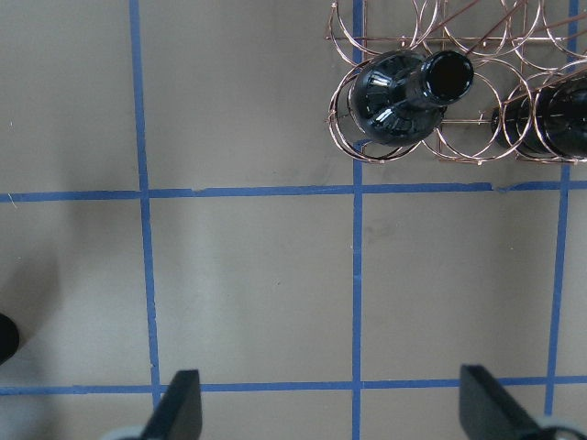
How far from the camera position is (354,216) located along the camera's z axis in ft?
1.593

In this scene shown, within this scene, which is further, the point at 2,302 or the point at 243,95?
the point at 2,302

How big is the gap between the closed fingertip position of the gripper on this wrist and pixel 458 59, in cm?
17.4

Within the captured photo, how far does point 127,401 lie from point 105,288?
0.477 ft

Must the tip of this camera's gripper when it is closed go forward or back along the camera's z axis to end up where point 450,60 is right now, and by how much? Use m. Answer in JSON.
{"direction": "forward", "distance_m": 0.064}

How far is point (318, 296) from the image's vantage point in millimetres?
499

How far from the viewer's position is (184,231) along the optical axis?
19.22 inches

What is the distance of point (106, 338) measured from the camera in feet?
1.661

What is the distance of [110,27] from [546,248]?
54.8 centimetres

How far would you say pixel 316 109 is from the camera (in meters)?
0.469

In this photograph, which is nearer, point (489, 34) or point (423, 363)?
point (489, 34)

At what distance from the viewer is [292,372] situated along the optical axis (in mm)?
512

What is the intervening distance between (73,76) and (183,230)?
0.207 meters

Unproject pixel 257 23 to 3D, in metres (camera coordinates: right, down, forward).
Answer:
(-0.045, -0.209, 0.456)

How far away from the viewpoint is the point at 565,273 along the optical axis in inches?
19.47

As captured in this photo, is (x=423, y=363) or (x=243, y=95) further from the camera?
(x=423, y=363)

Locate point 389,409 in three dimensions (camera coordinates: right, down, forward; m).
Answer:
(0.111, 0.235, 0.518)

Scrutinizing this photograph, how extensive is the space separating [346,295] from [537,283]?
22.4 cm

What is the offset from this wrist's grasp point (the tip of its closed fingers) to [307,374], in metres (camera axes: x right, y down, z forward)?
(0.000, 0.130, 0.353)

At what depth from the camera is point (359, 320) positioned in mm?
503

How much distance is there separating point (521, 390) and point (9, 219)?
0.641m

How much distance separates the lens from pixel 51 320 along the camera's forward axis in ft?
1.652

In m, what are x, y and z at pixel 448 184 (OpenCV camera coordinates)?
(0.170, -0.037, 0.480)

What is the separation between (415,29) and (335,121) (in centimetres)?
12.8

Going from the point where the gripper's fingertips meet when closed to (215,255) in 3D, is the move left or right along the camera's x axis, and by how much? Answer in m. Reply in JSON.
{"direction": "left", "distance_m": 0.107}
